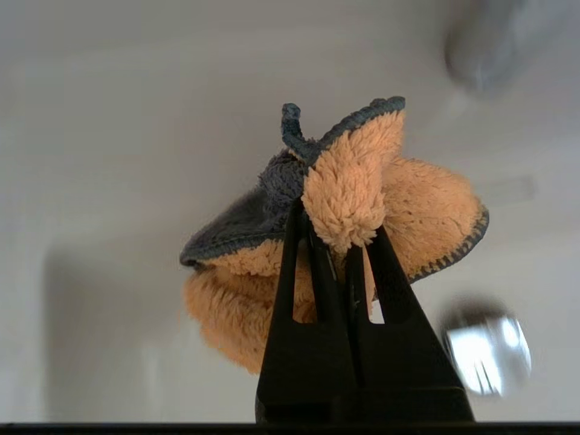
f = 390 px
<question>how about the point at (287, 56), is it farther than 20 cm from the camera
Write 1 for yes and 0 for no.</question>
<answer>1</answer>
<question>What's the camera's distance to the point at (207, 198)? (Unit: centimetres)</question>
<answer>31.1 cm</answer>
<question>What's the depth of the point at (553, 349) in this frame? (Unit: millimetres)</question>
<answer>328 mm</answer>
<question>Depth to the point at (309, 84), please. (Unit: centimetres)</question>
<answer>30.6 cm</answer>
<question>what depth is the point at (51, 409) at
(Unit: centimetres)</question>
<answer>27.7 cm</answer>
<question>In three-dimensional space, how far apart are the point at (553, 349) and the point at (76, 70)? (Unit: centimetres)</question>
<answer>45.6 cm</answer>
